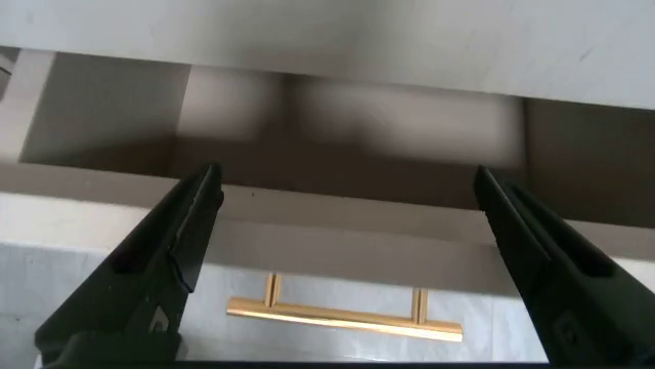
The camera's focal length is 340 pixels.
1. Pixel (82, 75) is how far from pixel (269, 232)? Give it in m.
~0.161 metres
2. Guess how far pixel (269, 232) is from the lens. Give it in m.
~0.133 metres
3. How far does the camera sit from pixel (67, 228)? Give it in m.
~0.140 metres
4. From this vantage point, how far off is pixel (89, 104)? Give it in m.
~0.205 metres
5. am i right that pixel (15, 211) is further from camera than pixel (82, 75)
no
